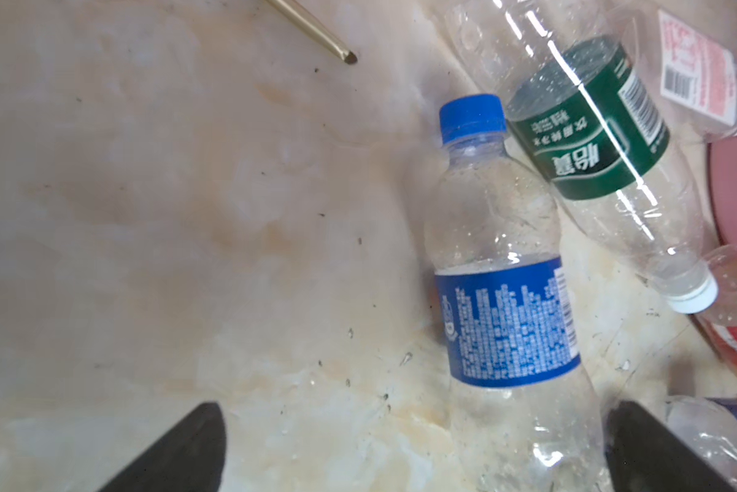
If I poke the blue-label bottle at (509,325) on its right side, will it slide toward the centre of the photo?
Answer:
Yes.
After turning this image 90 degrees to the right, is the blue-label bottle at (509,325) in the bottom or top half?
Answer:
Bottom.
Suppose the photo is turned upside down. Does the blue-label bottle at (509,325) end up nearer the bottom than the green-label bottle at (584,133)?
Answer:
No.
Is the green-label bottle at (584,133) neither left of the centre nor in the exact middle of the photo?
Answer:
Yes.
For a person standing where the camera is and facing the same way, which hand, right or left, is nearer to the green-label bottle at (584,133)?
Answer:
Right.
